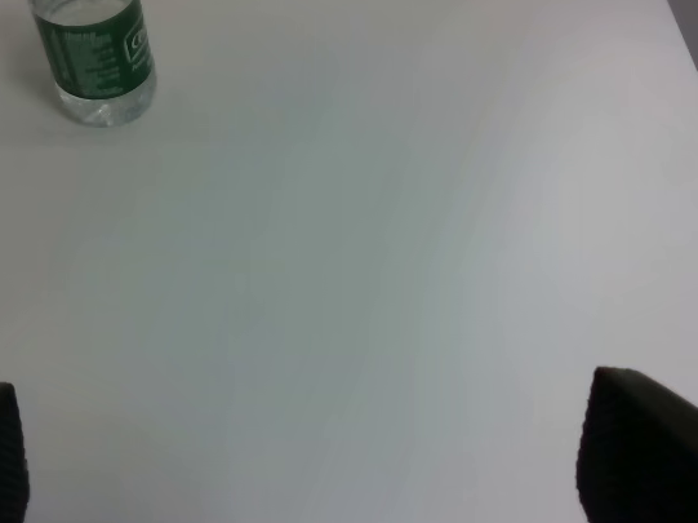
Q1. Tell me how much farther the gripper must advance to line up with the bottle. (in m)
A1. 0.333 metres

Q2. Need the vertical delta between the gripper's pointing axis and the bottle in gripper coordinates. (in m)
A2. Up by 0.019 metres

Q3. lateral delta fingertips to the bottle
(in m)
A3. Left by 0.104 metres

